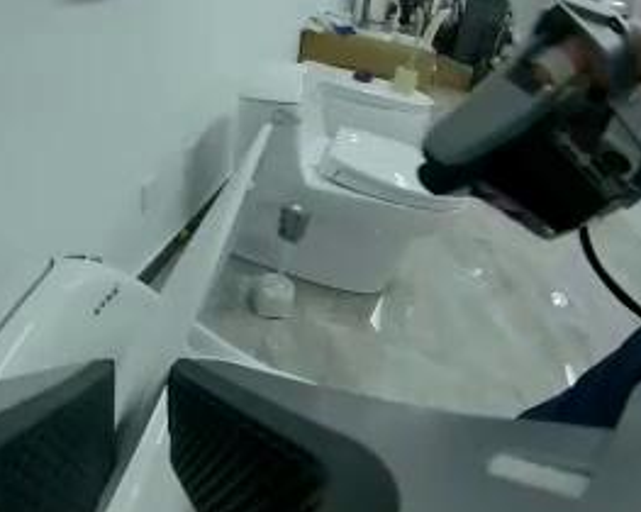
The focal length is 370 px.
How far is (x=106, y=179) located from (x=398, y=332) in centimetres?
104.1

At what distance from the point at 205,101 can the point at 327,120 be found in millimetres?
824

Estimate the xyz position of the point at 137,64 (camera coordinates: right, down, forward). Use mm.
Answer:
(-370, -423, 667)

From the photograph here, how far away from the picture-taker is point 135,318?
45.2cm

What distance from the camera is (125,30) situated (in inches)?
22.98

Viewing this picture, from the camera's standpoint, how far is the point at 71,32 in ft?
1.463

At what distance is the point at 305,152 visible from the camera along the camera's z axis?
111.1cm

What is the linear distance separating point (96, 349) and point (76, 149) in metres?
0.421

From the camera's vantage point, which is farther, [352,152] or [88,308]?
[352,152]

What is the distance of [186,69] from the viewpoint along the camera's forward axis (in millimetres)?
894

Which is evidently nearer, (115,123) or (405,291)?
(115,123)

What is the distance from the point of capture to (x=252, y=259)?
4.521 ft

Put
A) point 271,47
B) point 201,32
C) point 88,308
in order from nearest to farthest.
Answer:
point 88,308 < point 201,32 < point 271,47

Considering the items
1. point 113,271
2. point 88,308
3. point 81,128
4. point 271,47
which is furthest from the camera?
point 271,47

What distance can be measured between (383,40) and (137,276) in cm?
202.0

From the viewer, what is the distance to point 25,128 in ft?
1.391

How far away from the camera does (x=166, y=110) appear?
866mm

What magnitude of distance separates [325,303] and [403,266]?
1.420ft

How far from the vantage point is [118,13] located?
542mm

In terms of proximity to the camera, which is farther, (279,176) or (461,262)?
(461,262)

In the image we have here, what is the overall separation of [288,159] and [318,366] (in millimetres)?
603

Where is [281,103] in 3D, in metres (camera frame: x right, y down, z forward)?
(-0.085, -0.410, 0.975)

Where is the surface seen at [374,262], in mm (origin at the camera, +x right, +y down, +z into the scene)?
(177, 21, 1325)
